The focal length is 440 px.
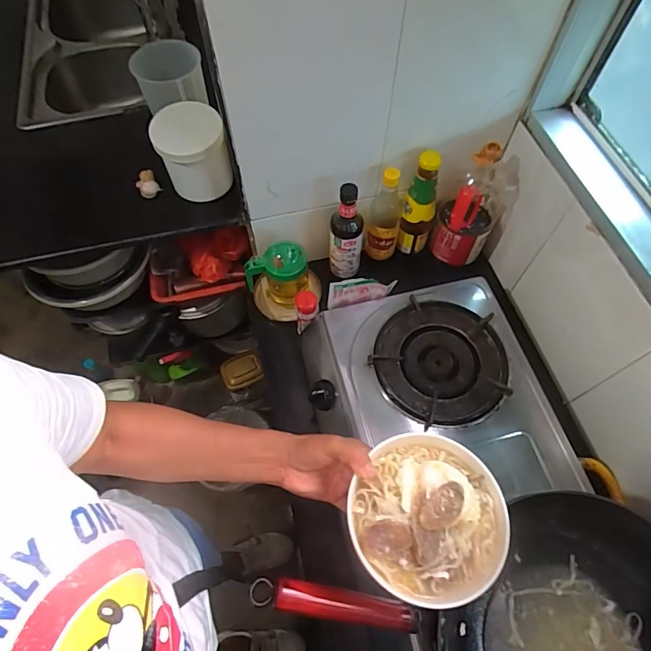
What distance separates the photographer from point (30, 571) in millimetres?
245

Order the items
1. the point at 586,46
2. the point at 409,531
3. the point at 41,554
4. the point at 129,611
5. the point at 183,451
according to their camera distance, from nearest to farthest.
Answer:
the point at 41,554 → the point at 129,611 → the point at 409,531 → the point at 183,451 → the point at 586,46

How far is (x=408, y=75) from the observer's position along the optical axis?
2.344 ft

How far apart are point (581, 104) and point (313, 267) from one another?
604 millimetres

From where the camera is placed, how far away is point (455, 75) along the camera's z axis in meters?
0.723

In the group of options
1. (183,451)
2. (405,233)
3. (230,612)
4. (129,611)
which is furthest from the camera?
(230,612)

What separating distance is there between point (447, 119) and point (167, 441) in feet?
2.313

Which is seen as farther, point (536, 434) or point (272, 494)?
point (272, 494)

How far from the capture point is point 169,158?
30.59 inches

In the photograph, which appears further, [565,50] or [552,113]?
[552,113]

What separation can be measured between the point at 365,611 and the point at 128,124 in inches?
63.25

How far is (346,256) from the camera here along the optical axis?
89.4cm

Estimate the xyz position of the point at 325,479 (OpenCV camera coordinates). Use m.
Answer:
(0.000, 0.174, 0.493)

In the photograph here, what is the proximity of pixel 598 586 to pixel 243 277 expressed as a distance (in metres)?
0.852

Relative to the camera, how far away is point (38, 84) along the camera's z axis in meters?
1.104

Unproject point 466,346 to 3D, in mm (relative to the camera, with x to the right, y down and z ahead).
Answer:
(257, 38, 793)

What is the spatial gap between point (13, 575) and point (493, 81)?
86.0cm

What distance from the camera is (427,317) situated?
2.686ft

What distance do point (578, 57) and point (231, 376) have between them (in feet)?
3.887

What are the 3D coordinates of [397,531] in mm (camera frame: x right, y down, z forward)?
(67, 194, 409)

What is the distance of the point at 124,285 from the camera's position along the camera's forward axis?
1.039 meters

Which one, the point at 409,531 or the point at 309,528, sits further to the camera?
the point at 309,528

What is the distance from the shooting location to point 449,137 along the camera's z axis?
81.1cm
